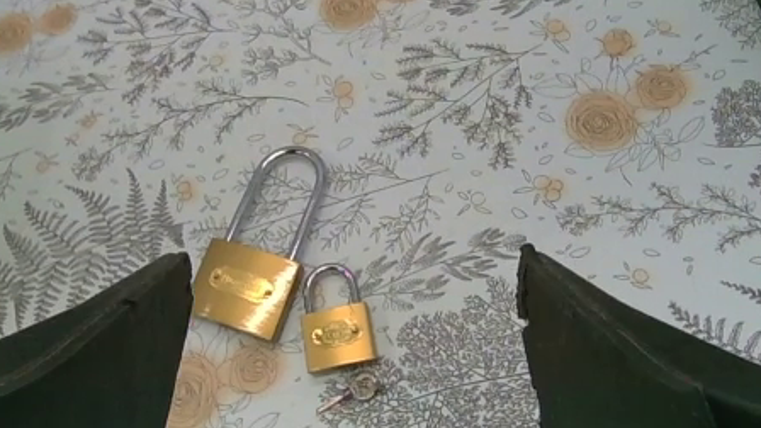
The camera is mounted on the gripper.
In the camera view, which way is the brass padlock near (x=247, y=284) from the key: left or right? -> Left.
Moving the key toward the brass padlock: up or down, as seen in the picture? -> Up.
Along the gripper's pointing axis, does a displacement of 30 millimetres leave the fingertips short of the plane level with the key? (yes/no) -> Yes.
